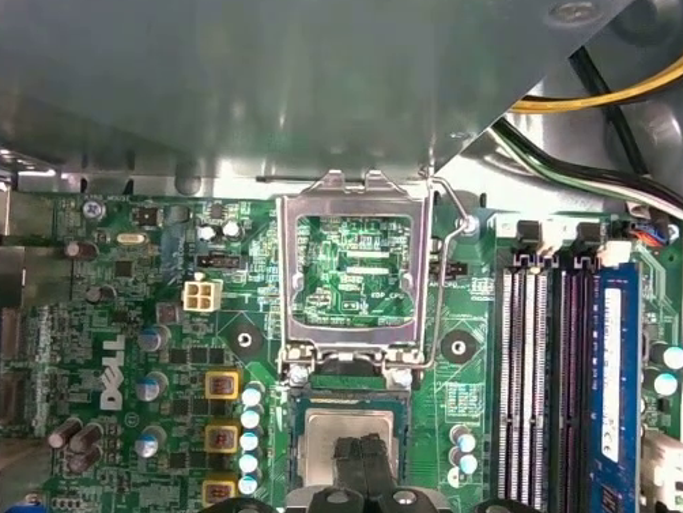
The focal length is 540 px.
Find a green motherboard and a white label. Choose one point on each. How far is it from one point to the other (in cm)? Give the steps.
Green motherboard: at (150, 373), depth ~ 19.1 cm
White label: at (610, 444), depth ~ 16.9 cm
Difference in the image plane ~ 15.4 cm
Depth difference = 19.1 - 16.9 = 2.2 cm
Distance = sqrt(difference in the image plane**2 + depth difference**2) = sqrt(15.4**2 + 2.2**2) = 15.6 cm
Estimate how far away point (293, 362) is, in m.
0.19
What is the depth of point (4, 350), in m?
0.19
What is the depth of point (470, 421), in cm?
19.1
